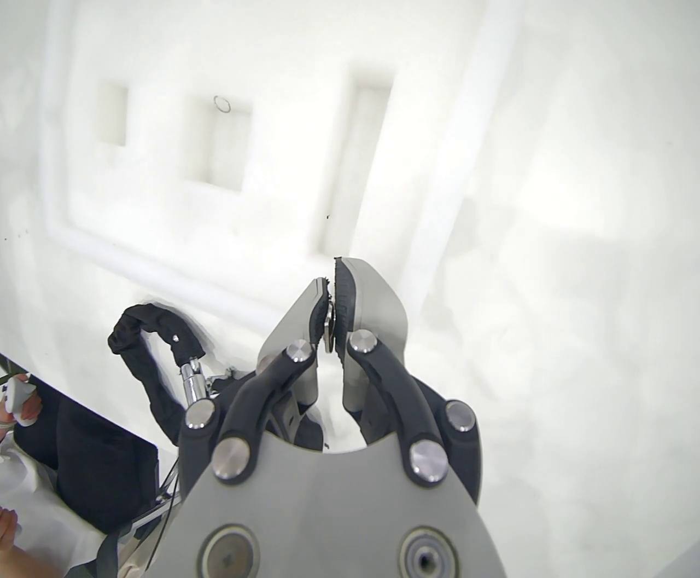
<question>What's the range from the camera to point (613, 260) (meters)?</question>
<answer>0.146m</answer>
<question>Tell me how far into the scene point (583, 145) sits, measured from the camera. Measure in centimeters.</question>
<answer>13.4cm</answer>
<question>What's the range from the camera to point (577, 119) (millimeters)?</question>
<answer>131mm</answer>
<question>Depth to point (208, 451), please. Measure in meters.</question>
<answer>0.066m</answer>
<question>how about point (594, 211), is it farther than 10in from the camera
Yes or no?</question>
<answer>No</answer>
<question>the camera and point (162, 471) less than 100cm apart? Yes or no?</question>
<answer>Yes</answer>
